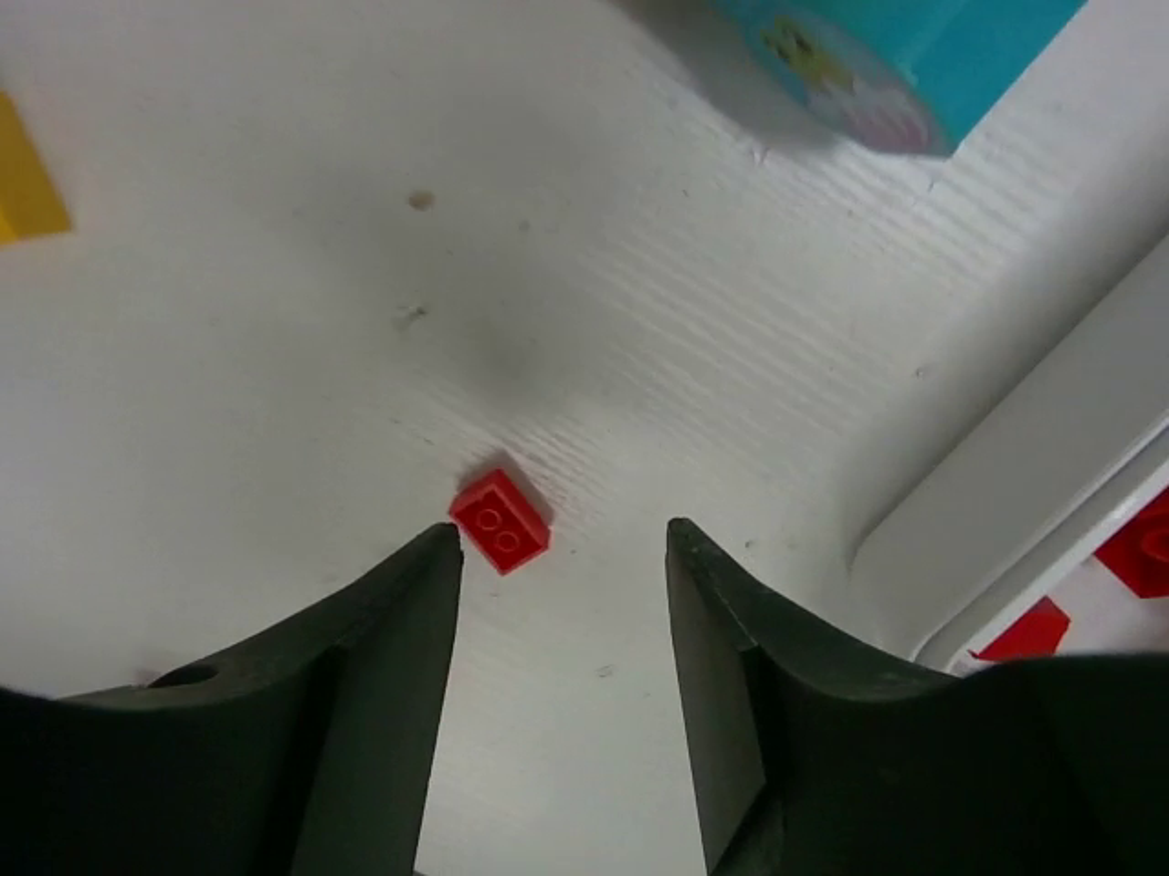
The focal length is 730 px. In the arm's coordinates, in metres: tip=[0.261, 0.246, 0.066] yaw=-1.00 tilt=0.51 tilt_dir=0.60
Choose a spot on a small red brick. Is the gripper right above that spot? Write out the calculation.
Small red brick: pixel (494, 511)
Where the gripper would land: (571, 454)
Error right in the picture: about -0.020 m
Error up in the picture: about -0.012 m
Picture right, in the arm's axes = (cos(yaw), sin(yaw)) = (cos(-1.00), sin(-1.00)) = (0.540, -0.841)
Picture up, in the arm's axes = (-sin(yaw), cos(yaw)) = (0.841, 0.540)
Move = error right * picture right + error up * picture up = -0.020 * (0.540, -0.841) + (-0.012) * (0.841, 0.540) = (-0.021, 0.010) m
Target = tip + move = (0.261, 0.246) + (-0.021, 0.010) = (0.240, 0.256) m
Length of the move = sqrt((-0.021)^2 + 0.010^2) = 0.023 m
Lined up (within 0.02 m)? 0.023 >= 0.02, so no
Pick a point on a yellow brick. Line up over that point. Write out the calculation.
Yellow brick: pixel (30, 201)
Where the gripper would land: (571, 454)
Error right in the picture: about -0.120 m
Error up in the picture: about 0.066 m
Picture right, in the arm's axes = (cos(yaw), sin(yaw)) = (cos(-1.00), sin(-1.00)) = (0.540, -0.841)
Picture up, in the arm's axes = (-sin(yaw), cos(yaw)) = (0.841, 0.540)
Move = error right * picture right + error up * picture up = -0.120 * (0.540, -0.841) + 0.066 * (0.841, 0.540) = (-0.009, 0.137) m
Target = tip + move = (0.261, 0.246) + (-0.009, 0.137) = (0.252, 0.383) m
Length of the move = sqrt((-0.009)^2 + 0.137^2) = 0.137 m
Lined up before the move (within 0.02 m)? 0.137 >= 0.02, so no
